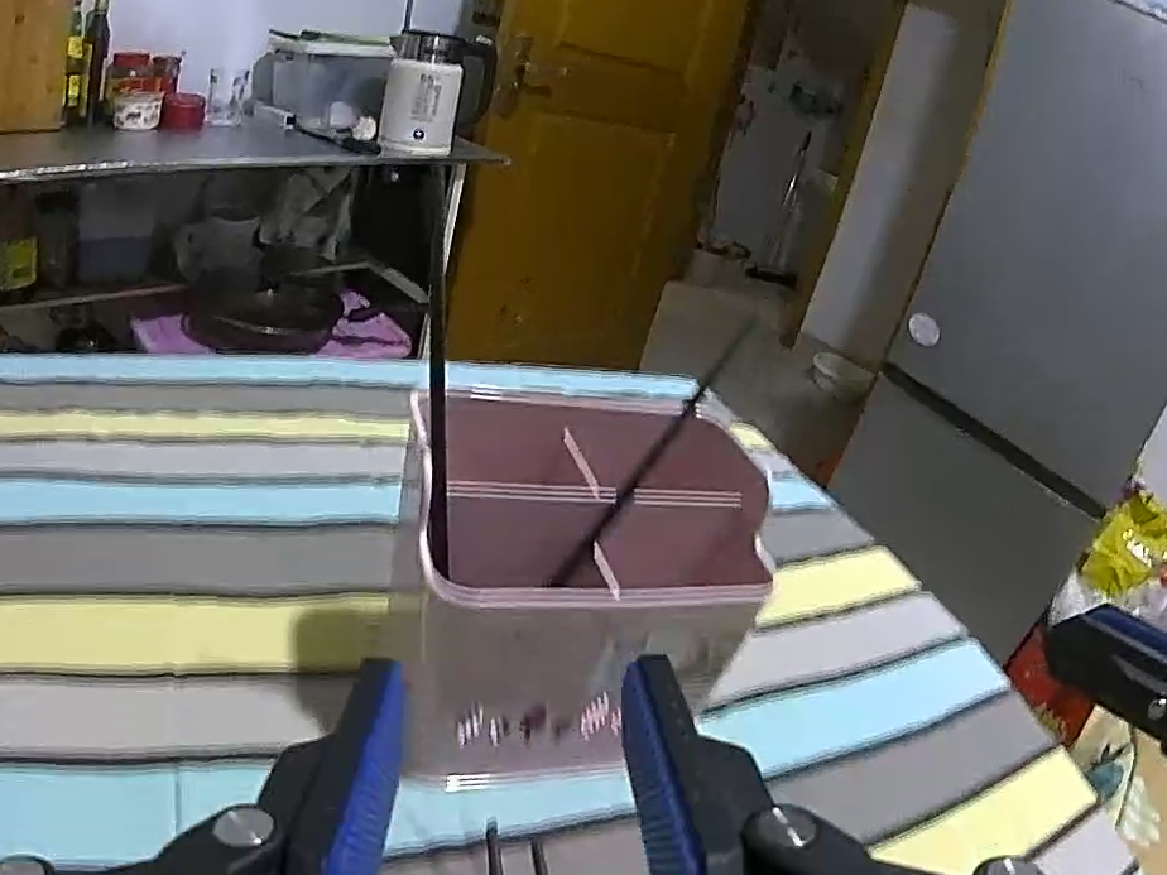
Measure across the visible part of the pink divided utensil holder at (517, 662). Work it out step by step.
Actual size ≈ 16.5 cm
Opposite edges: (582, 399), (582, 768)
Size in the image = 768 − 399 = 369 px
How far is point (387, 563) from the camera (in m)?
0.42
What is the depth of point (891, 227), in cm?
274.9
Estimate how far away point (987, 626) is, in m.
1.19
